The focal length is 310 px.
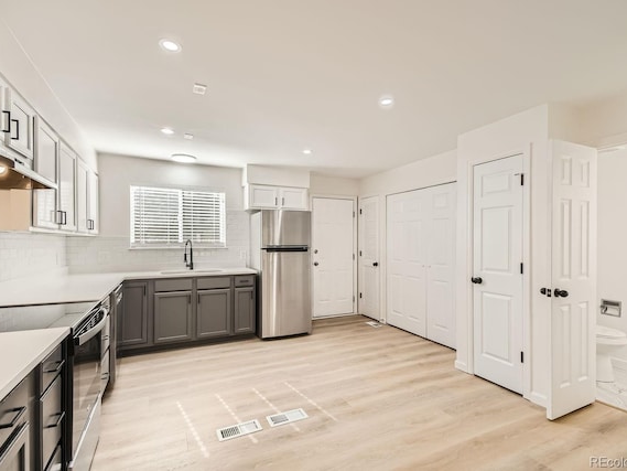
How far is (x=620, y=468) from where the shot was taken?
183 cm

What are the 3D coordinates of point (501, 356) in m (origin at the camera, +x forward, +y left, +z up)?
(2.80, -1.70, -1.10)

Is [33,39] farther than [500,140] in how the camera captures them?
No

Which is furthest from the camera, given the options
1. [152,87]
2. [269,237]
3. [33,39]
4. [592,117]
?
[269,237]

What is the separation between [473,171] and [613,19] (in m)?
1.56

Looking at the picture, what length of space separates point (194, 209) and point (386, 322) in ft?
11.2

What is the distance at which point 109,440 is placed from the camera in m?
1.99

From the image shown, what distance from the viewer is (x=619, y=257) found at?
11.4 ft

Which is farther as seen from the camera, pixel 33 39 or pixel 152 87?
pixel 152 87

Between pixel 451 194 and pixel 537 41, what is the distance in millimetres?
2199

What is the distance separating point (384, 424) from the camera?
222 cm

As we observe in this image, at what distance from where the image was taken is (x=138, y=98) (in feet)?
7.80

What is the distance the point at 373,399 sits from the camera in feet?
8.41

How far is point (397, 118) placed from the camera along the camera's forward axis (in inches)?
112

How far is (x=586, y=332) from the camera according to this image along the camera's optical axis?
8.32 ft

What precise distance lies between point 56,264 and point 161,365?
1.56 metres

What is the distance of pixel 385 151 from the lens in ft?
12.6

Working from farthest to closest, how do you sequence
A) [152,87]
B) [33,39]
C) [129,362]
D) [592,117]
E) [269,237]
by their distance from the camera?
1. [269,237]
2. [129,362]
3. [592,117]
4. [152,87]
5. [33,39]

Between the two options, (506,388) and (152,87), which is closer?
(152,87)

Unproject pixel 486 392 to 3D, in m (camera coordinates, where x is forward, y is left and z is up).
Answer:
(2.72, -1.52, -1.38)

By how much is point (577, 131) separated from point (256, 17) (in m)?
2.76

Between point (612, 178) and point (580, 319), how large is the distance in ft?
6.87

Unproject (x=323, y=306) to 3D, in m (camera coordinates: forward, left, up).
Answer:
(5.22, -0.16, -1.20)
